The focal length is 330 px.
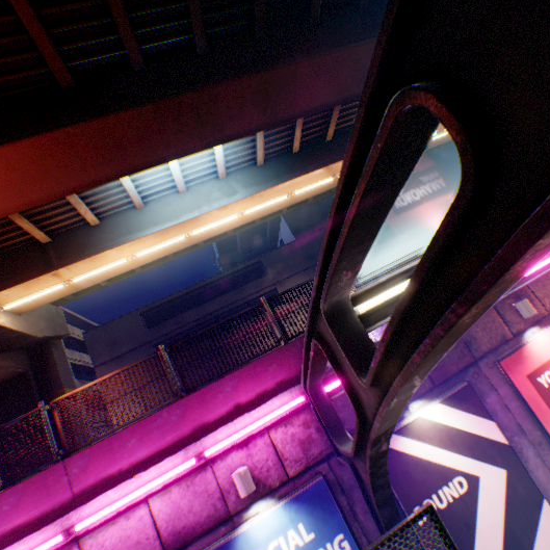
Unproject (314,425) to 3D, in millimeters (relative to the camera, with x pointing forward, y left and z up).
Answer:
(6658, -816, -3052)

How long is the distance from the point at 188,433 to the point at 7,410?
1297 centimetres

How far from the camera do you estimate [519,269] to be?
1.11m

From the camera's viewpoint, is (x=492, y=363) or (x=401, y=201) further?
(x=401, y=201)

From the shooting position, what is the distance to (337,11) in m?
10.3

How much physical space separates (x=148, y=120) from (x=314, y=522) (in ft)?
32.4

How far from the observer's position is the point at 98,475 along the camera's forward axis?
20.6 ft

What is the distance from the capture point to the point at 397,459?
252 inches

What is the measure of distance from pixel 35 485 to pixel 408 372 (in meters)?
7.35

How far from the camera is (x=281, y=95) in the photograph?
33.3 ft

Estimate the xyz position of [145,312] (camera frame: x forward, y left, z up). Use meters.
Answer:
(28.60, 10.79, -3.15)

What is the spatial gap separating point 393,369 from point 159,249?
536 inches

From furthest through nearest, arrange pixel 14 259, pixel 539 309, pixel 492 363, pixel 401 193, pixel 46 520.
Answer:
1. pixel 401 193
2. pixel 14 259
3. pixel 539 309
4. pixel 492 363
5. pixel 46 520

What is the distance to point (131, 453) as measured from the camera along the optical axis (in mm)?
6428

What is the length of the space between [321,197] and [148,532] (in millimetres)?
18236

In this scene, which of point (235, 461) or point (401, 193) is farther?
point (401, 193)

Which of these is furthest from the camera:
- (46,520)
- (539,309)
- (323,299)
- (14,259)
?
(14,259)

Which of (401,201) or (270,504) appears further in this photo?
(401,201)

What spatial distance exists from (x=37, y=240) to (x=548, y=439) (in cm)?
1660

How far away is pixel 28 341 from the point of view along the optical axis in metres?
14.5

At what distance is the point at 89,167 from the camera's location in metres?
9.41

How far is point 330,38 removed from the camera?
988cm

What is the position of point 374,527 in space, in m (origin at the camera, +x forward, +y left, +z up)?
(6.08, -1.89, -4.74)
